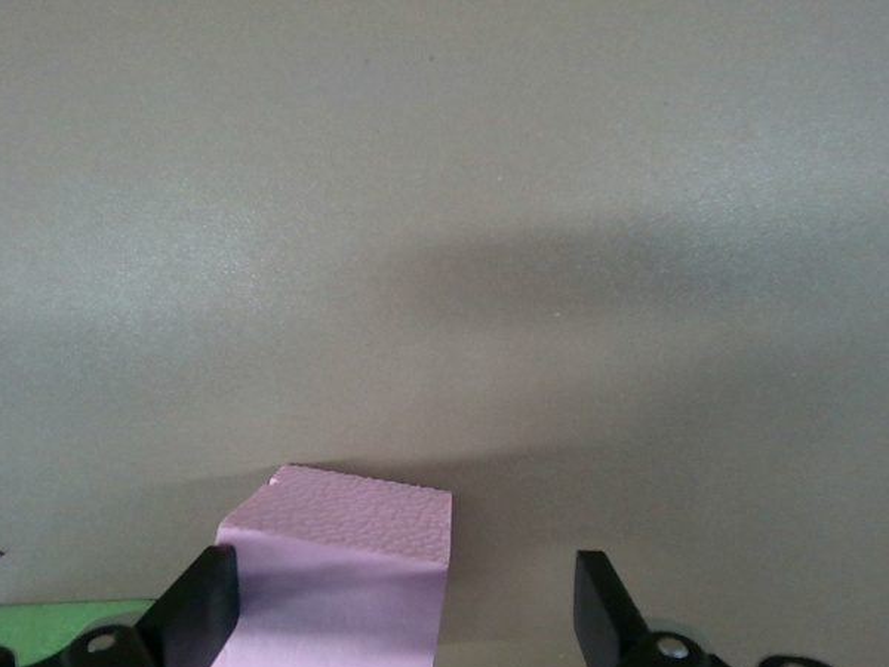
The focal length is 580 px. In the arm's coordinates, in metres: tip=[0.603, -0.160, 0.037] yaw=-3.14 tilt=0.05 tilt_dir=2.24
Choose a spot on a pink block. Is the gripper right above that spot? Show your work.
Pink block: pixel (335, 586)
Where the gripper would land: (407, 579)
Error right in the picture ≈ -0.018 m
Error up in the picture ≈ 0.008 m
Picture right, in the arm's axes = (cos(yaw), sin(yaw)) = (cos(-3.14), sin(-3.14)) = (-1.000, -0.002)
Picture up, in the arm's axes = (-sin(yaw), cos(yaw)) = (0.002, -1.000)
Move = error right * picture right + error up * picture up = -0.018 * (-1.000, -0.002) + 0.008 * (0.002, -1.000) = (0.018, -0.008) m
Target = tip + move = (0.603, -0.160) + (0.018, -0.008) = (0.621, -0.168) m
Distance to move = sqrt(0.018^2 + (-0.008)^2) = 0.01970 m
Lined up (within 0.02 m)? 0.01970 < 0.02, so yes
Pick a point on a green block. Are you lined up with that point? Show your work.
Green block: pixel (37, 623)
Where the gripper would land: (407, 579)
Error right in the picture ≈ -0.127 m
Error up in the picture ≈ -0.027 m
Picture right, in the arm's axes = (cos(yaw), sin(yaw)) = (cos(-3.14), sin(-3.14)) = (-1.000, -0.002)
Picture up, in the arm's axes = (-sin(yaw), cos(yaw)) = (0.002, -1.000)
Move = error right * picture right + error up * picture up = -0.127 * (-1.000, -0.002) + (-0.027) * (0.002, -1.000) = (0.127, 0.027) m
Target = tip + move = (0.603, -0.160) + (0.127, 0.027) = (0.730, -0.133) m
Distance to move = sqrt(0.127^2 + 0.027^2) = 0.130 m
Lined up (within 0.02 m)? 0.130 >= 0.02, so no
